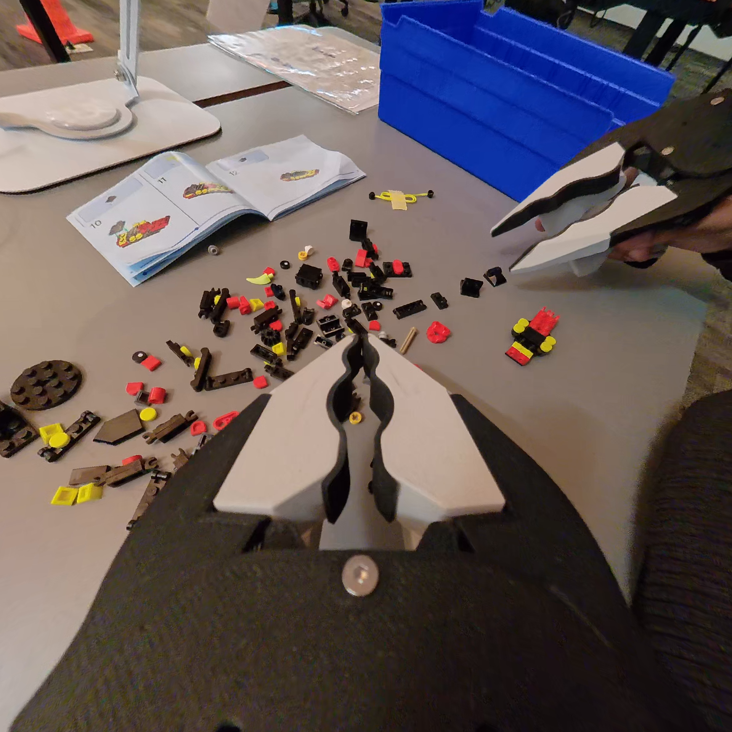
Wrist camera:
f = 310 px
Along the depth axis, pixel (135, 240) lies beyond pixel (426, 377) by 13.7 cm.
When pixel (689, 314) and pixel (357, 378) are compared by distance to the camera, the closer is pixel (357, 378).
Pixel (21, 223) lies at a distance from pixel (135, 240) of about 9.4 cm.
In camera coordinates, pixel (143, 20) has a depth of 229.3 cm.
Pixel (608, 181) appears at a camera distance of 23.4 cm.
